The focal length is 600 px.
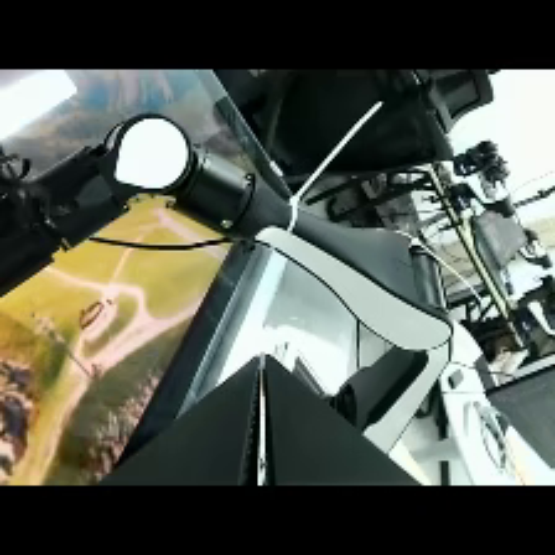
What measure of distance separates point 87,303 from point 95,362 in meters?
0.067

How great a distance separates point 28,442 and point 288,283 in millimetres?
605

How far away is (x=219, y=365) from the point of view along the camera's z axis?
31.79 inches

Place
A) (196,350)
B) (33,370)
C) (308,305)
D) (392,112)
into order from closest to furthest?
(33,370) < (196,350) < (308,305) < (392,112)

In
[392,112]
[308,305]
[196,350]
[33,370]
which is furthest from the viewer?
[392,112]

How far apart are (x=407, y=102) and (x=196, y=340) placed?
1056 millimetres

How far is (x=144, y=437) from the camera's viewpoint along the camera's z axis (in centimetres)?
65.4

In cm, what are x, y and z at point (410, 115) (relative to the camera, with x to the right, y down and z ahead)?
(40.2, -45.7, 158.0)

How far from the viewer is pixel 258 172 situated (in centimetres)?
114.2

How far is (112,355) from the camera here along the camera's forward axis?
25.72 inches

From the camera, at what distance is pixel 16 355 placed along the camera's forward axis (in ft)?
1.803

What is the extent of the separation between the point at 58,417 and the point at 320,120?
1.305 metres

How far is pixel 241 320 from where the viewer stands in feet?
2.916

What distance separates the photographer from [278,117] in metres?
1.704

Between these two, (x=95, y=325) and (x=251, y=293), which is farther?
(x=251, y=293)

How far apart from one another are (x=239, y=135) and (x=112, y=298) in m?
0.547

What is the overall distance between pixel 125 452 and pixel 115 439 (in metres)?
0.018

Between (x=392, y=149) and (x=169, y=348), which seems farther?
(x=392, y=149)

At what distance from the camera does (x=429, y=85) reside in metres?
1.525

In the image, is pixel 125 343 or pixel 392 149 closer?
pixel 125 343

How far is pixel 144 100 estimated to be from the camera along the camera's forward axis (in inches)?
34.84

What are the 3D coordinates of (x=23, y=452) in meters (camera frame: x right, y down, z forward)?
(-0.206, 0.145, 0.522)

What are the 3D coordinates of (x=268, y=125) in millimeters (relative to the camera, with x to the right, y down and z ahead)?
(29, -468, 1719)
